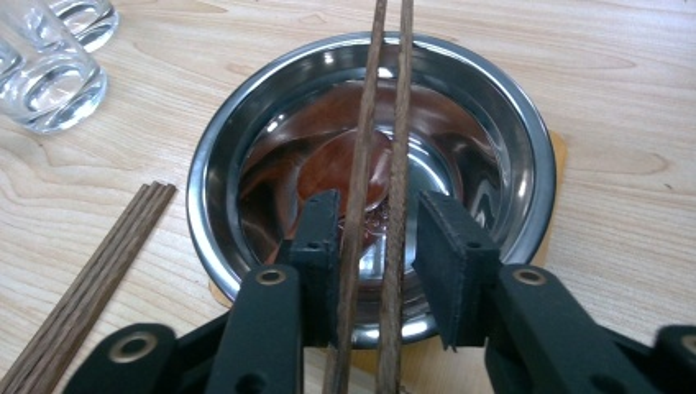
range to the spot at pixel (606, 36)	209 mm.
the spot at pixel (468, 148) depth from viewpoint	157 mm.
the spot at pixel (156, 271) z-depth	179 mm.
